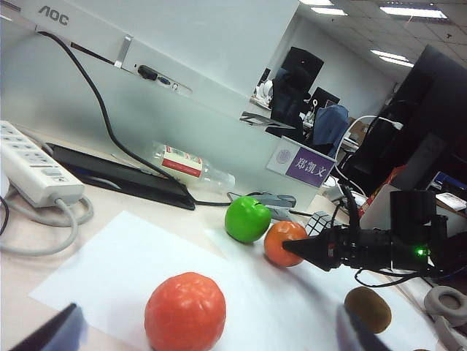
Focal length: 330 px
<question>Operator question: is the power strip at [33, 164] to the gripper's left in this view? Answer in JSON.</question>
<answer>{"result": true}</answer>
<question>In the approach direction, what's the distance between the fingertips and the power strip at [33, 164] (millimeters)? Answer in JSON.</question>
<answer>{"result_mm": 308}</answer>
